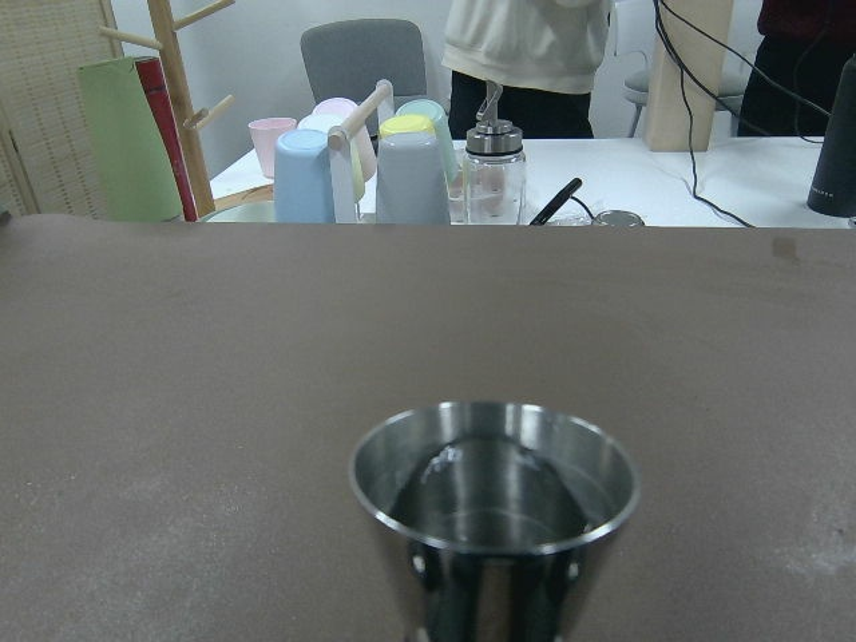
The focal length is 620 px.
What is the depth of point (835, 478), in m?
0.268
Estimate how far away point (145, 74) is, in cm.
62.3
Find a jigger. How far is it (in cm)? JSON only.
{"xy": [495, 500], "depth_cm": 22.2}
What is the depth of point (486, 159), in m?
0.554
